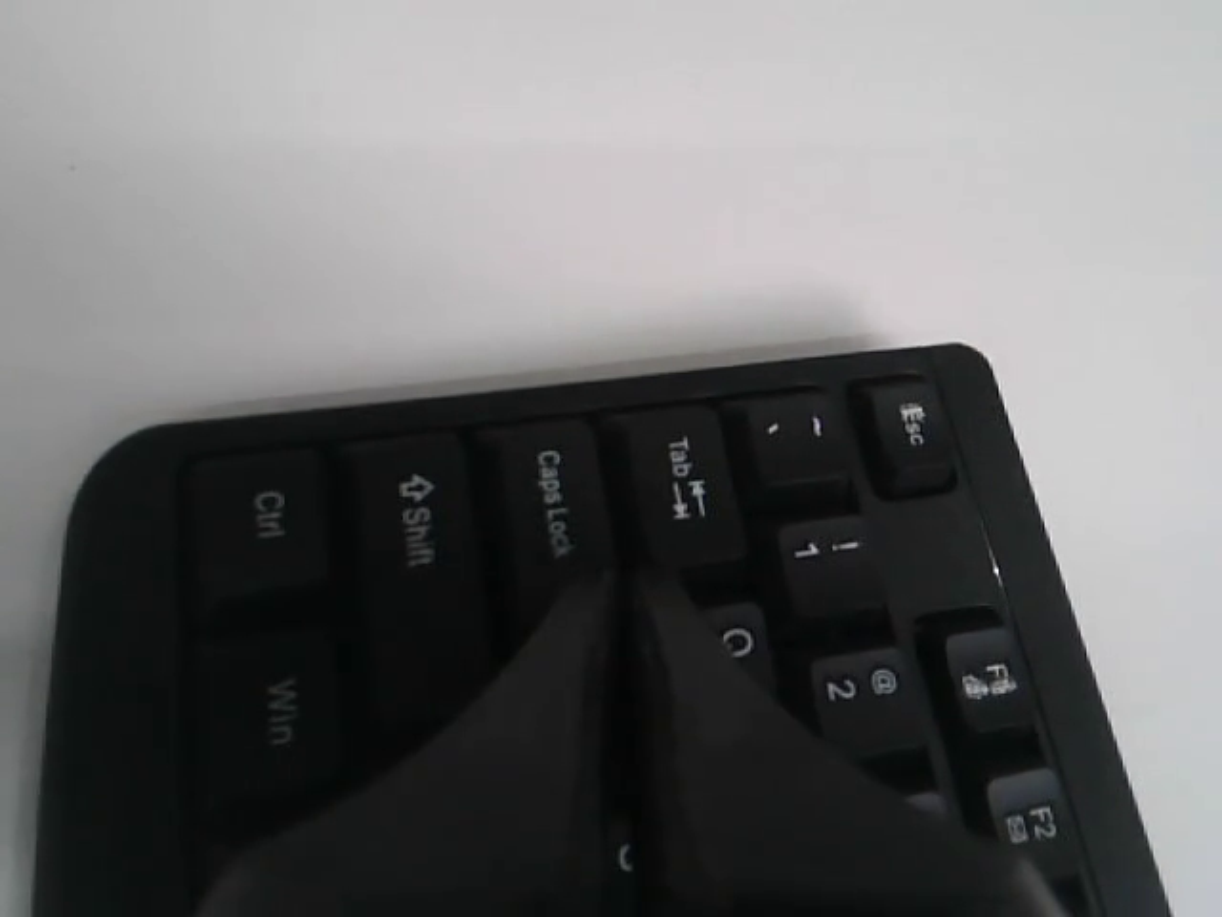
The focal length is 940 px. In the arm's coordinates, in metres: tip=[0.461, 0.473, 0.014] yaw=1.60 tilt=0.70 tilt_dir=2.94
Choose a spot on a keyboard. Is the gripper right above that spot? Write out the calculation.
Keyboard: at (294, 591)
Where the gripper would land: (586, 692)
Error right in the image ≈ -0.042 m
Error up in the image ≈ 0.011 m
Image right, in the arm's axes = (cos(yaw), sin(yaw)) = (cos(1.60), sin(1.60)) = (-0.029, 1.000)
Image up, in the arm's axes = (-sin(yaw), cos(yaw)) = (-1.000, -0.029)
Move = error right × image right + error up × image up = -0.042 × (-0.029, 1.000) + 0.011 × (-1.000, -0.029) = (-0.010, -0.042) m
Target = tip + move = (0.461, 0.473) + (-0.010, -0.042) = (0.451, 0.431) m
Distance to move = √((-0.010)² + (-0.042)²) = 0.043 m
Lined up (within 0.02 m)? 0.043 ≥ 0.02, so no
